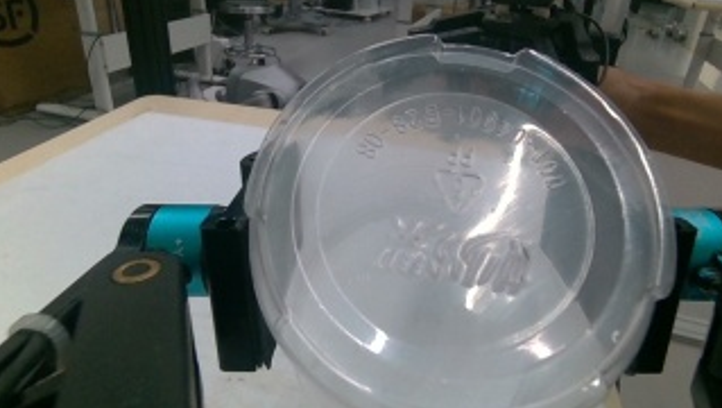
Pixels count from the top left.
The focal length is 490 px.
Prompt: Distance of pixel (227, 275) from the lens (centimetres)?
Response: approximately 8.4 cm

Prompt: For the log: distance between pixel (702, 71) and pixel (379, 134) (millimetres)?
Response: approximately 3971 mm

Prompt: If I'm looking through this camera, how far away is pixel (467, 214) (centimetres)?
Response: approximately 8.6 cm

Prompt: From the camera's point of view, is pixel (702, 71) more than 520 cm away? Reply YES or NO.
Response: NO

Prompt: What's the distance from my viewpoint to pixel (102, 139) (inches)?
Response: approximately 21.6 in

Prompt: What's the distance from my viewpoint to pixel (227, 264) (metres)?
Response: approximately 0.083 m

